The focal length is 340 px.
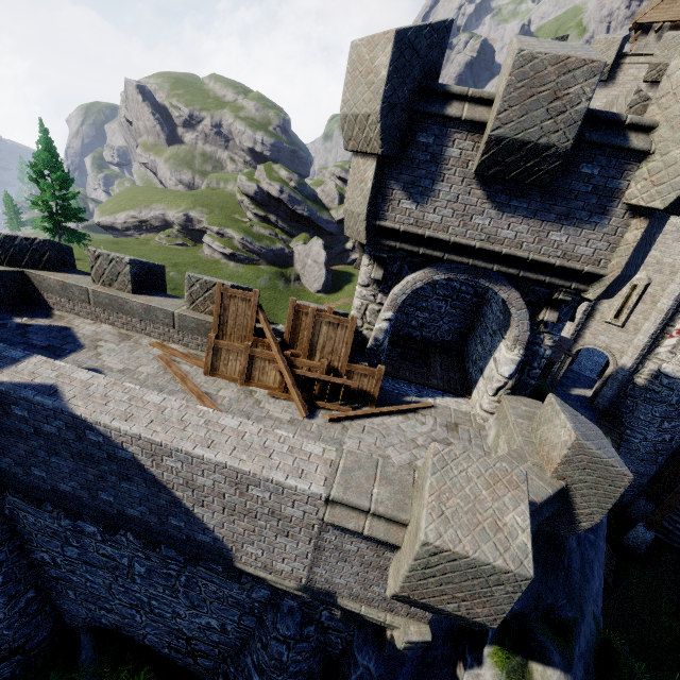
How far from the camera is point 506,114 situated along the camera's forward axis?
5660mm

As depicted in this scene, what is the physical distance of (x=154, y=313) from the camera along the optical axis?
940 centimetres

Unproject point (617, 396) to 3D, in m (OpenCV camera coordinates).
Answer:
(14.99, 3.07, 18.34)

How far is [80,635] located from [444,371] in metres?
14.5

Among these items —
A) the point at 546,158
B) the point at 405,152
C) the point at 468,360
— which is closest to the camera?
the point at 546,158

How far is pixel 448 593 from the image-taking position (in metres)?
4.39

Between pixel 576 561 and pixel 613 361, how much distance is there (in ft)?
46.1

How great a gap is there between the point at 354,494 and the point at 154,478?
347 cm

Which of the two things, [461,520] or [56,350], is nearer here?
[461,520]

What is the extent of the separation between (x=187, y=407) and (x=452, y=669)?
809 centimetres

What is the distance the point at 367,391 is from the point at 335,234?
59263 mm

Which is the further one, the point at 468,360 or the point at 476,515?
the point at 468,360

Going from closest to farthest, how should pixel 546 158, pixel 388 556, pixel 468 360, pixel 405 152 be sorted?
1. pixel 388 556
2. pixel 546 158
3. pixel 405 152
4. pixel 468 360

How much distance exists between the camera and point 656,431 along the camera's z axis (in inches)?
713

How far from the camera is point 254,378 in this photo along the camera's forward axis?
863cm

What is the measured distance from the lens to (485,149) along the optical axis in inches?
236

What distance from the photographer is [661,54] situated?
1667cm

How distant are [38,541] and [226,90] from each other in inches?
3813

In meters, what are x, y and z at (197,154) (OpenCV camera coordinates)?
(-31.97, -41.48, 76.06)

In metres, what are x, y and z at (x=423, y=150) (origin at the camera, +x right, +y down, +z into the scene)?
(1.61, -3.67, 6.58)

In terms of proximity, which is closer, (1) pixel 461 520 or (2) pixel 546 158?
(1) pixel 461 520

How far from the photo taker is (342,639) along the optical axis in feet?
24.7

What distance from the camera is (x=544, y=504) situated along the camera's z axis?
5930 millimetres
